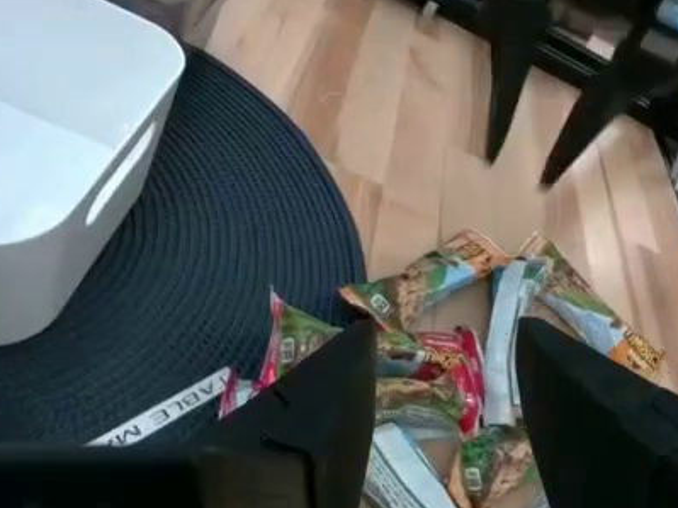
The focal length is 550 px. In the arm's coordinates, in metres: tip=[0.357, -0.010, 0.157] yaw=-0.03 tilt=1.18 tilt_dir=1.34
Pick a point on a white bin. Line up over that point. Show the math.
White bin: pixel (16, 75)
Going straight down, the gripper lands: below the image
Offset right in the image ≈ -0.163 m
Offset up in the image ≈ 0.184 m
Image right, in the arm's axes = (cos(yaw), sin(yaw)) = (cos(-0.03), sin(-0.03)) = (1.000, -0.030)
Image up, in the arm's axes = (-sin(yaw), cos(yaw)) = (0.030, 1.000)
Move = offset right × image right + offset up × image up = -0.163 × (1.000, -0.030) + 0.184 × (0.030, 1.000) = (-0.157, 0.189) m
Target = tip + move = (0.357, -0.010) + (-0.157, 0.189) = (0.200, 0.179) m
Length of the move = √((-0.157)² + 0.189²) = 0.246 m
Lined up to begin with (within 0.02 m)? 0.246 ≥ 0.02, so no
